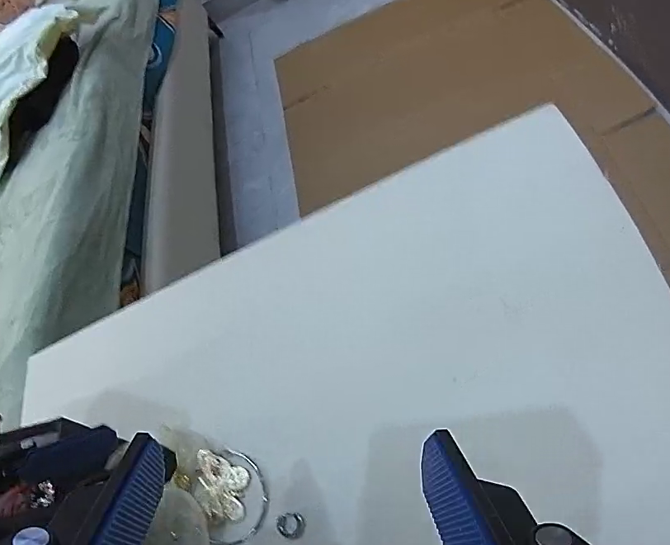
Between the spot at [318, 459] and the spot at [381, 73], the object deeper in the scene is the spot at [381, 73].
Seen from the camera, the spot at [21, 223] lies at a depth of 552 mm.
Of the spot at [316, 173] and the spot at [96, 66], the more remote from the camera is the spot at [316, 173].
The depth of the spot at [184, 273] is 720 mm.
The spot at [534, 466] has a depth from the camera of 186 mm.
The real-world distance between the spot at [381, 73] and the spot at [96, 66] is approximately 613 mm.
